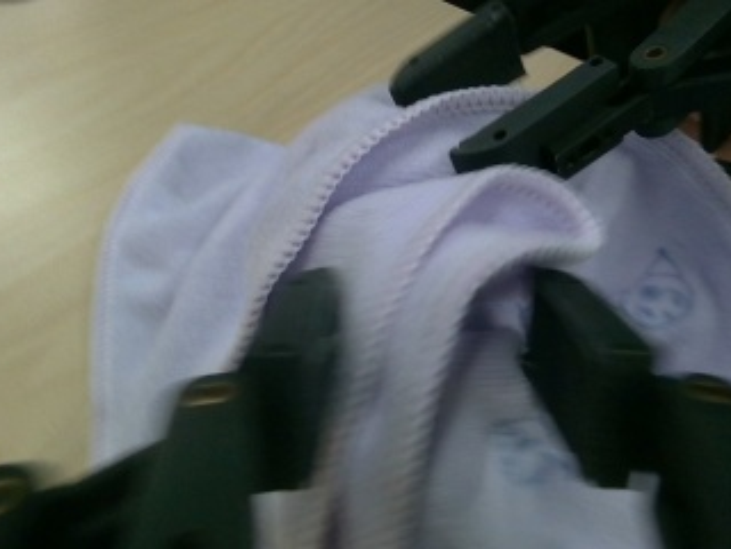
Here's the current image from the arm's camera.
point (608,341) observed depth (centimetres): 6.8
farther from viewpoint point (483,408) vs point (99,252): point (99,252)
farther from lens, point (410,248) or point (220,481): point (410,248)
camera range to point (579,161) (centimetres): 11.2
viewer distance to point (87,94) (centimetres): 27.8
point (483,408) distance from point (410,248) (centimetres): 3.5
